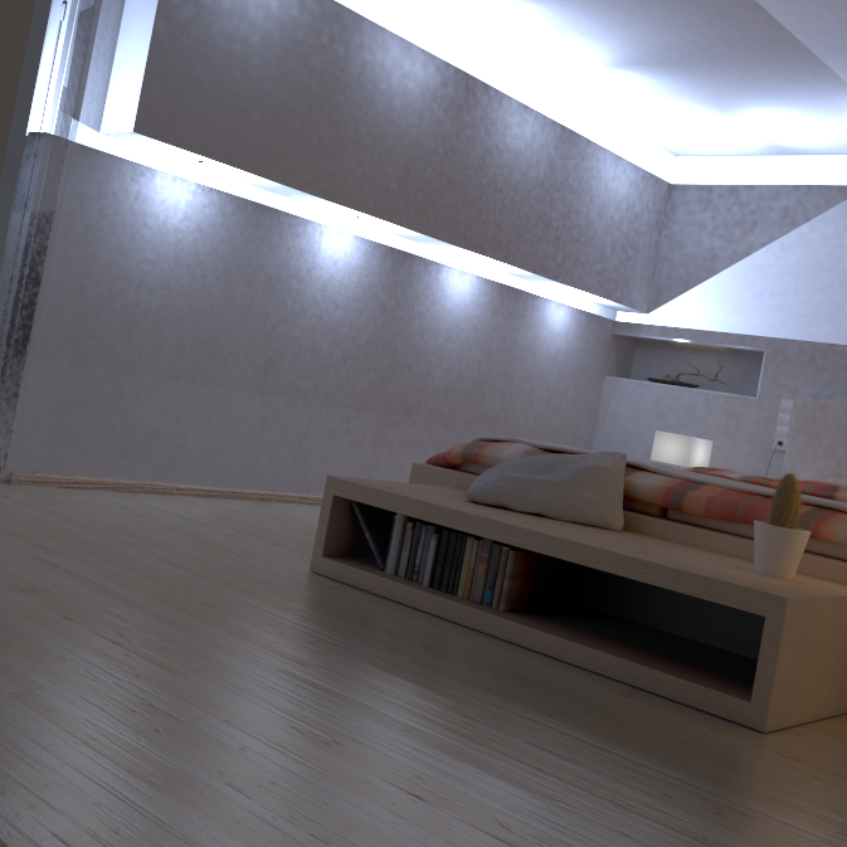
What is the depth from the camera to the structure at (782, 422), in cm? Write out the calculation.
Edges: (788, 398), (778, 452)
Actual size across the view ~ 30.5 cm
Size in the image = sqrt((788 - 778)**2 + (452 - 398)**2) = 55 px
Focal length ~ 1120 px
Depth = focal length * actual size / size in the image = 1120 * 30.5 / 55 = 621.1 cm
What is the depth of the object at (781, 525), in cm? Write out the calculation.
Edges: (786, 474), (785, 580)
Actual size across the view ~ 28.0 cm
Size in the image = sqrt((786 - 785)**2 + (580 - 474)**2) = 106 px
Depth = focal length * actual size / size in the image = 1120 * 28.0 / 106 = 295.8 cm
